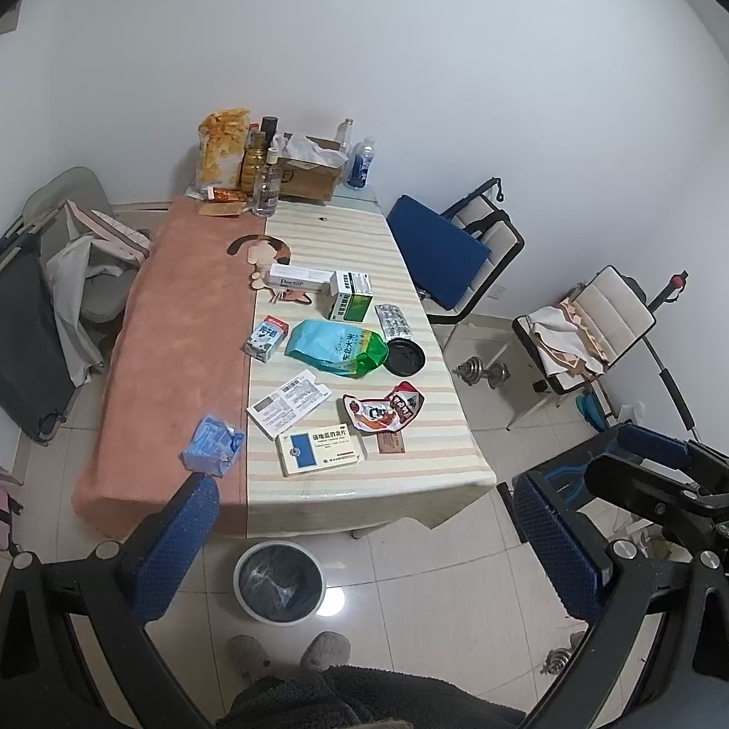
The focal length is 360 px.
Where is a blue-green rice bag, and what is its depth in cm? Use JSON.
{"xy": [337, 348], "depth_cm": 69.7}
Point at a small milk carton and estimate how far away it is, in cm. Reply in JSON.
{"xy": [266, 338], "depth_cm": 66.8}
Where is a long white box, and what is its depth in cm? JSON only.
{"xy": [300, 279], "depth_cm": 80.8}
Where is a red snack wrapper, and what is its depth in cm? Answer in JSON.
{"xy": [384, 412], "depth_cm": 67.3}
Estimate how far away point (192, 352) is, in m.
0.63
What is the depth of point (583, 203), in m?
1.47
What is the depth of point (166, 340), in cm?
62.8
